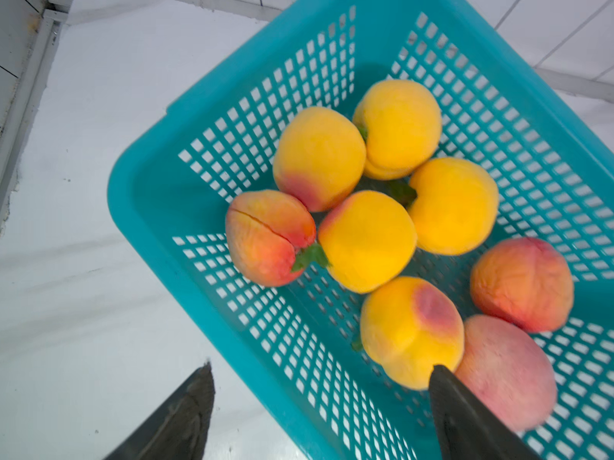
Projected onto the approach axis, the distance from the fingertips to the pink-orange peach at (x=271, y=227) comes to 10 cm.
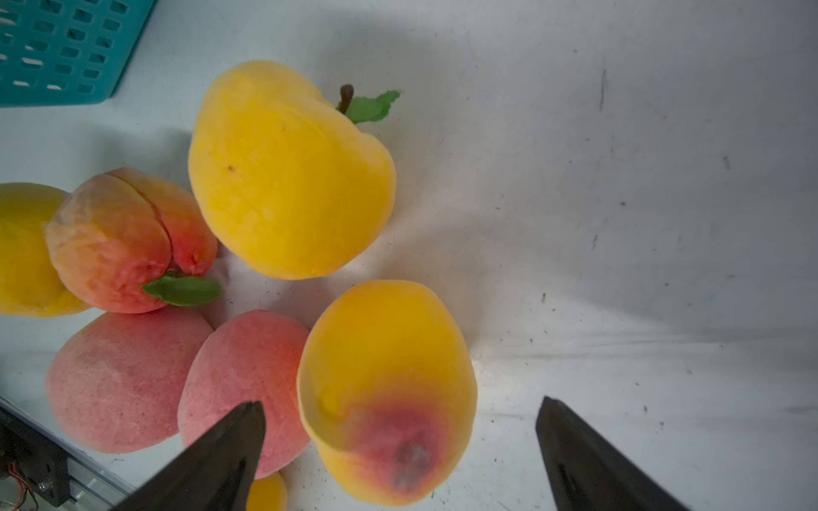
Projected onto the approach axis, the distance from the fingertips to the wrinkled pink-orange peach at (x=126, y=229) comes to 6 cm.
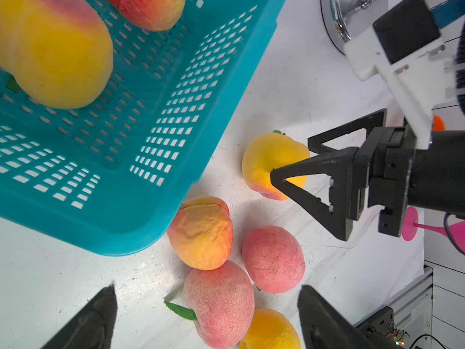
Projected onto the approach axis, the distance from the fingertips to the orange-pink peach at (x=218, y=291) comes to 8 cm.
